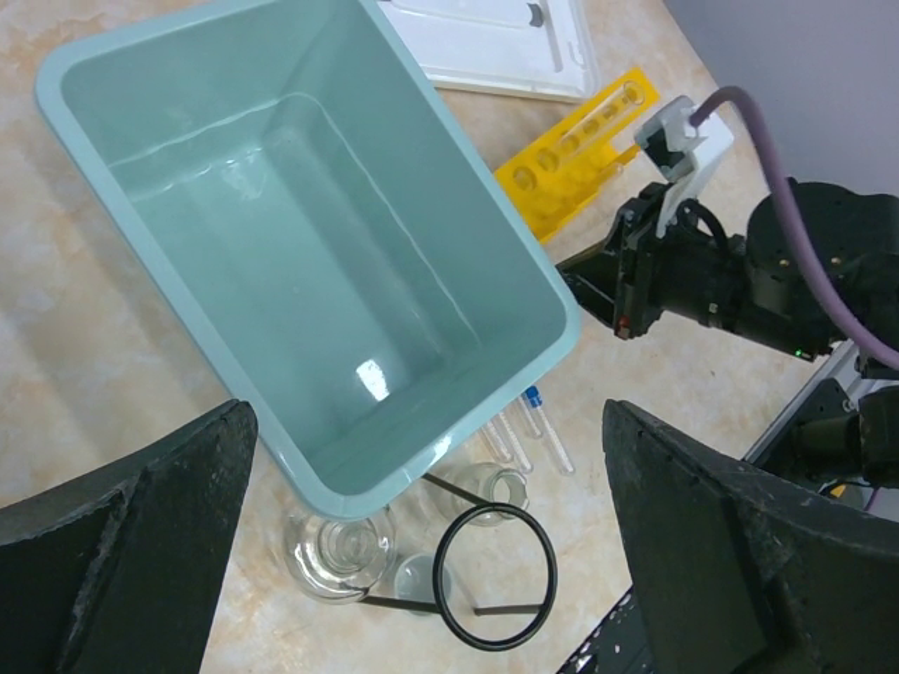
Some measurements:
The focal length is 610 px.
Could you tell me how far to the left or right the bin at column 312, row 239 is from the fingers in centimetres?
About 9.2 cm to the left.
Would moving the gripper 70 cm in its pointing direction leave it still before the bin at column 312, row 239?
No
